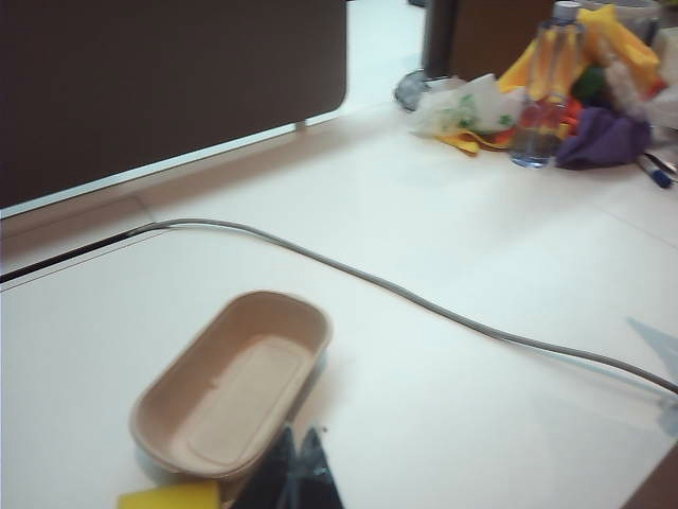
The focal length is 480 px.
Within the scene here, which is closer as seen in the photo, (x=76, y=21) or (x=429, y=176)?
(x=76, y=21)

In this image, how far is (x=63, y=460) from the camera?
1.286 feet

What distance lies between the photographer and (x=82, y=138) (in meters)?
0.638

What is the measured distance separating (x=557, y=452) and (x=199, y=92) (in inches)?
24.87

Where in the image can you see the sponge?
(170, 495)

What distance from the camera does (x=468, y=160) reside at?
79.5 cm

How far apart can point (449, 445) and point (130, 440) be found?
269 mm

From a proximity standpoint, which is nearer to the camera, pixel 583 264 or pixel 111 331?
pixel 111 331

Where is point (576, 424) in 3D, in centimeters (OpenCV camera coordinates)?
(20.1, 14.9, 42.6)

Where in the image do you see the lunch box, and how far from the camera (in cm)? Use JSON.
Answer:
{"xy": [233, 382], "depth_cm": 44.9}

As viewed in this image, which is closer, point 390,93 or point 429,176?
point 429,176

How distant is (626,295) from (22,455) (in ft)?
2.031

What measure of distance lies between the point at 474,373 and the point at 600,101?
55.2 cm

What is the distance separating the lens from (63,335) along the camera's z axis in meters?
0.493

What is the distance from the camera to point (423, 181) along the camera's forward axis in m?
0.740

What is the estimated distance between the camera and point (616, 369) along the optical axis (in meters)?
0.472

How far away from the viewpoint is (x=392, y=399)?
0.443 m

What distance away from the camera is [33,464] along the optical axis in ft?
1.275

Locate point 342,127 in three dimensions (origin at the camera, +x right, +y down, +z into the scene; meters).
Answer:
(-0.010, -0.235, 0.884)
